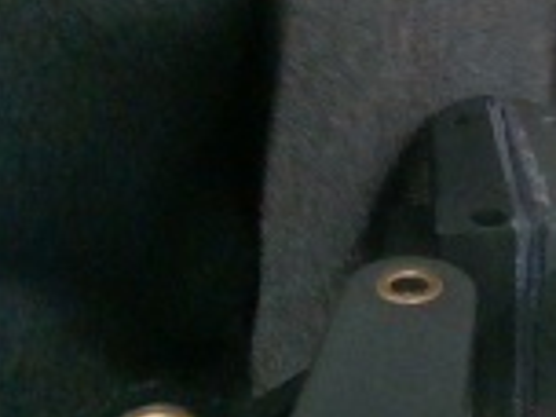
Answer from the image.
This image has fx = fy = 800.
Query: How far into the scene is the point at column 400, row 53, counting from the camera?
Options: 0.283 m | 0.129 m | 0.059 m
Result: 0.129 m
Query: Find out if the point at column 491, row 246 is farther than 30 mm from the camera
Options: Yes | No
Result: Yes
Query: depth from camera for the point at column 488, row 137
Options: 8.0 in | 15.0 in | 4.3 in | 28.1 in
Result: 4.3 in
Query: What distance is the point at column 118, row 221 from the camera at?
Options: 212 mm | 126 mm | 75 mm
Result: 126 mm
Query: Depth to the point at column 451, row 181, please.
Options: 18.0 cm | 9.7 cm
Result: 9.7 cm
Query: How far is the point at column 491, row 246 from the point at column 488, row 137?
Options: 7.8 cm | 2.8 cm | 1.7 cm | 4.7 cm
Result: 2.8 cm
